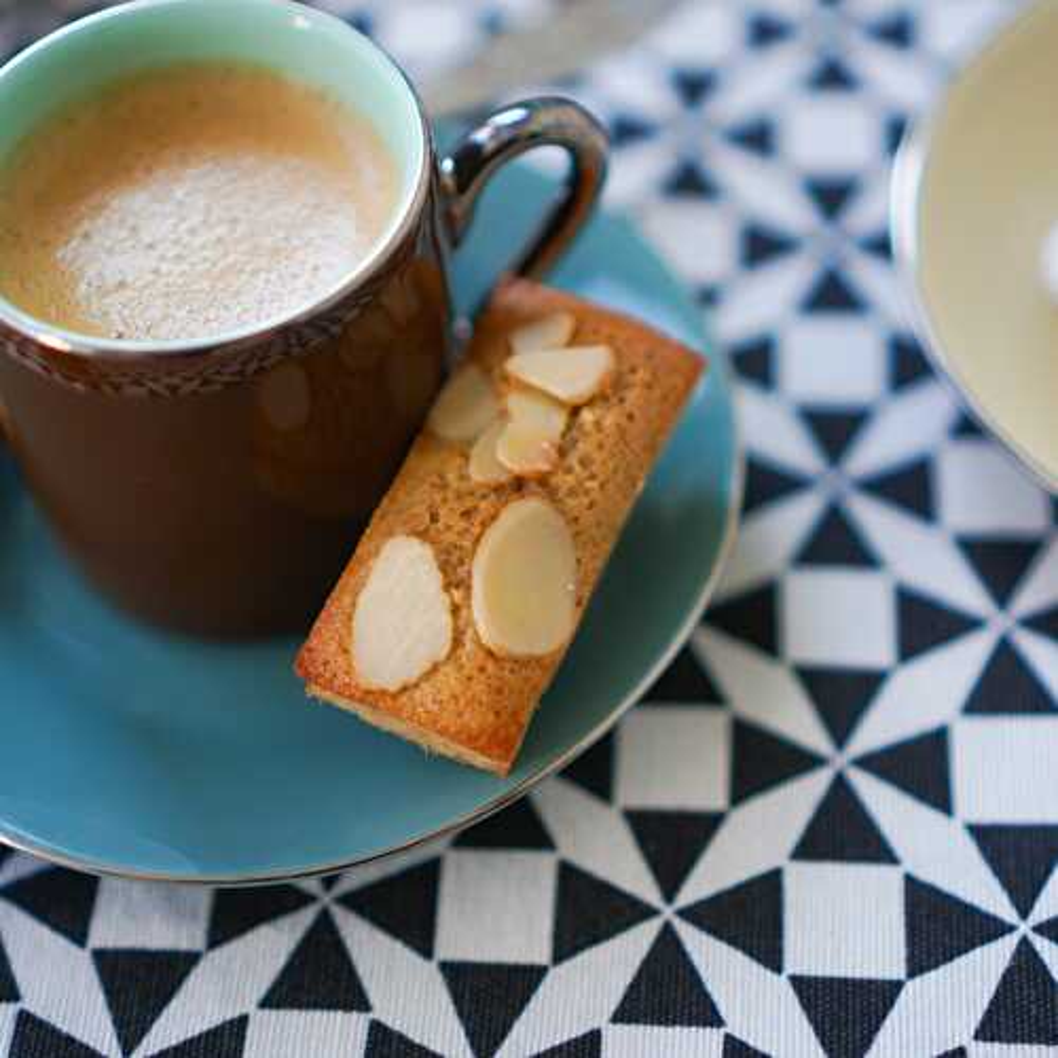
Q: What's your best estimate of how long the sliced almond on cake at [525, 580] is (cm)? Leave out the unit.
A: 2.4
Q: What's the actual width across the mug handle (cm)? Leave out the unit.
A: 2.9
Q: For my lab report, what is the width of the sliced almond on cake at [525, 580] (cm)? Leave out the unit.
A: 1.5
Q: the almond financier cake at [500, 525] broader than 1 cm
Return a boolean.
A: True
